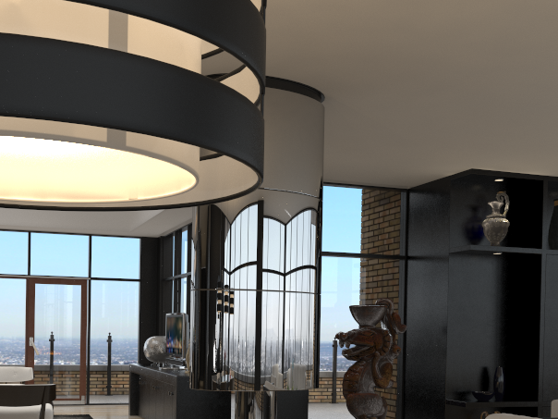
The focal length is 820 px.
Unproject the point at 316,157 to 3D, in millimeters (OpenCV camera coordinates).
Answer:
(230, -311, 5154)

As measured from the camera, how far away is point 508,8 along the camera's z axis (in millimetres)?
3938

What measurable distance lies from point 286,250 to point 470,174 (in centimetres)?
319

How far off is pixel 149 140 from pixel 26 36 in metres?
0.17

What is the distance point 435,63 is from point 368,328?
3.52 m

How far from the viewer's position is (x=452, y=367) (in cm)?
758

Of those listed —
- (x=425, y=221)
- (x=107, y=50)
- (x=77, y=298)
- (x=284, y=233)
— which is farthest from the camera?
(x=77, y=298)

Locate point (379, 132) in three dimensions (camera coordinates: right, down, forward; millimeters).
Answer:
(745, -558, 6263)

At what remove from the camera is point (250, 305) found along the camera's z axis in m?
4.73

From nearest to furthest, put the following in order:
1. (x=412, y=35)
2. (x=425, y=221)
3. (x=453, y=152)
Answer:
(x=412, y=35) < (x=453, y=152) < (x=425, y=221)

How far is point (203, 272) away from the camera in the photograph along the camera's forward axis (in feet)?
15.7

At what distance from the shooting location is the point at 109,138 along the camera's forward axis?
770mm

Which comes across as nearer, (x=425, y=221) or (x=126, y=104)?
(x=126, y=104)

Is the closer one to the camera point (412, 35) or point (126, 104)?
point (126, 104)

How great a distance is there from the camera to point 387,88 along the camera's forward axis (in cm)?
517

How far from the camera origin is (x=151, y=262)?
524 inches

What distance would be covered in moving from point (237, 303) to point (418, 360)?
383 cm

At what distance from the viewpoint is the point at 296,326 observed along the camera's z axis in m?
4.87

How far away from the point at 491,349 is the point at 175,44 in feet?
24.2

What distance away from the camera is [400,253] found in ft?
28.0

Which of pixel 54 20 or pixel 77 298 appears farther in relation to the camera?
pixel 77 298

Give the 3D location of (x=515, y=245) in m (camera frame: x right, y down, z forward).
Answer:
(2.28, 0.35, 7.98)

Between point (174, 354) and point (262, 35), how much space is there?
9558 mm
